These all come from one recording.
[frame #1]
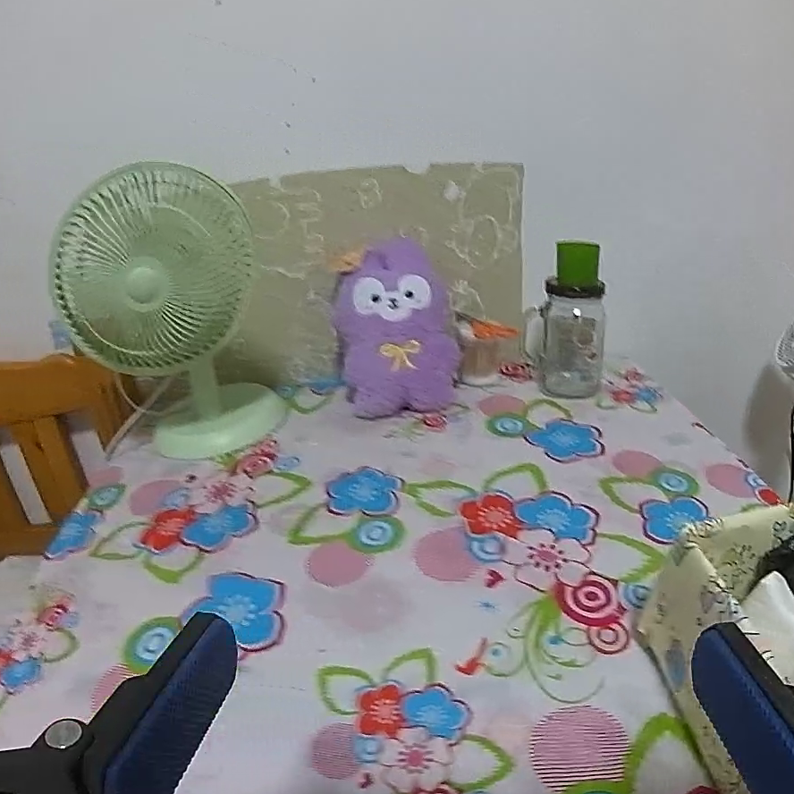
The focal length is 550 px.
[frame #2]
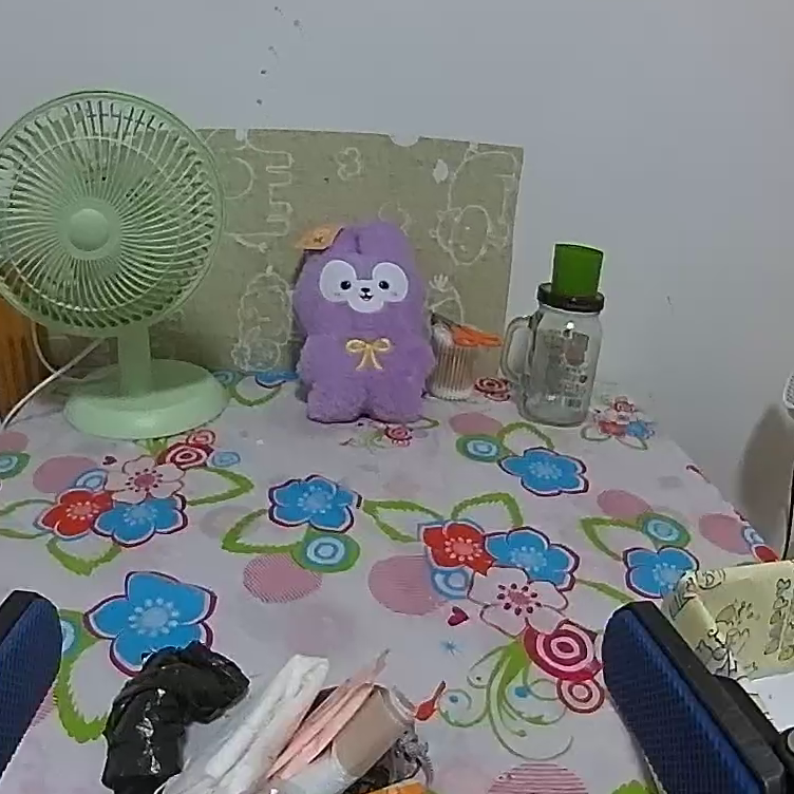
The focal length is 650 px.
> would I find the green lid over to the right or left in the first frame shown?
right
